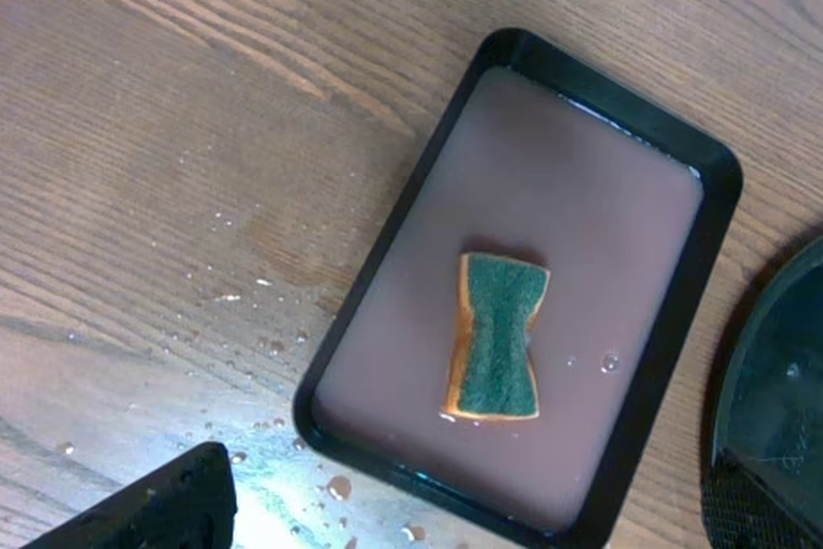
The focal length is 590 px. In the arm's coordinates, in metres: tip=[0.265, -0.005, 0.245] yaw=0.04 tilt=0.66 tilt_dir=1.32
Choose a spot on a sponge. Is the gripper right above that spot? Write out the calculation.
Sponge: pixel (492, 393)
Where the gripper would land: (374, 401)
Gap right in the image ≈ 0.066 m
Gap up in the image ≈ 0.004 m
Image right, in the arm's axes = (cos(yaw), sin(yaw)) = (cos(0.04), sin(0.04)) = (0.999, 0.040)
Image up, in the arm's axes = (-sin(yaw), cos(yaw)) = (-0.040, 0.999)
Move = gap right · image right + gap up · image up = 0.066 · (0.999, 0.040) + 0.004 · (-0.040, 0.999) = (0.066, 0.007) m
Goal = tip + move = (0.265, -0.005) + (0.066, 0.007) = (0.331, 0.002) m
Distance to move = √(0.066² + 0.007²) = 0.066 m
Lined up (within 0.02 m)? 0.066 ≥ 0.02, so no
